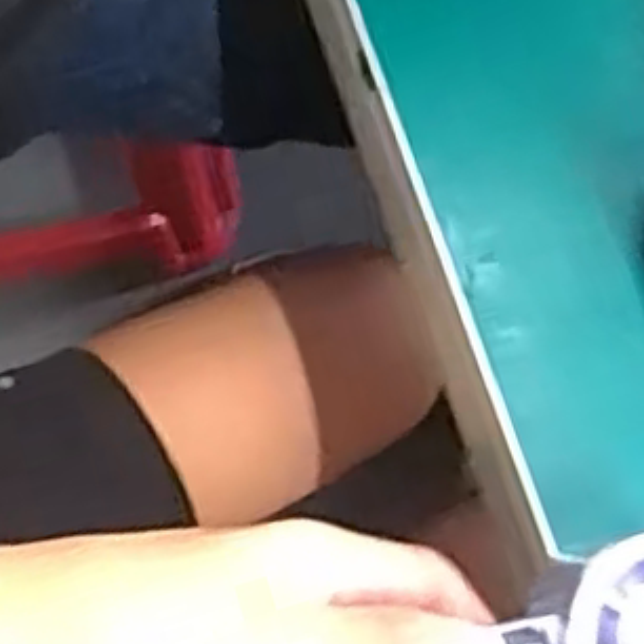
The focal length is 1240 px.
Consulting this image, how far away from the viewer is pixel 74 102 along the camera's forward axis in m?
0.592

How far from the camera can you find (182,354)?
599 mm

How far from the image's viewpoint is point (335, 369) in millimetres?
624

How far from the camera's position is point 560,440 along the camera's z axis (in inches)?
15.85

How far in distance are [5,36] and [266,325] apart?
0.185 m

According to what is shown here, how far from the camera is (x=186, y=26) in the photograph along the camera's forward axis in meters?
0.563

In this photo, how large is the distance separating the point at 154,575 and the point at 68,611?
0.023m

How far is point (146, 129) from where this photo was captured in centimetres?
61.7

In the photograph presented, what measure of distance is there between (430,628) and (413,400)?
0.302m

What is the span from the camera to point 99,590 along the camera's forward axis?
323 millimetres

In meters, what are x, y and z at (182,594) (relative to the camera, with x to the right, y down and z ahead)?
(-0.036, 0.069, 0.324)

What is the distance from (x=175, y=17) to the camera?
0.558 meters

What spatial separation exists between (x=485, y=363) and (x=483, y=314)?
0.050ft

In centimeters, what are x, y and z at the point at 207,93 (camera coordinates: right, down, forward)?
(-5.7, -11.3, 60.1)

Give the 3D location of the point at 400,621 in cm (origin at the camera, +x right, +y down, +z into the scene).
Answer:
(1.9, 7.4, 32.5)

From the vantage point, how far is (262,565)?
0.332 m
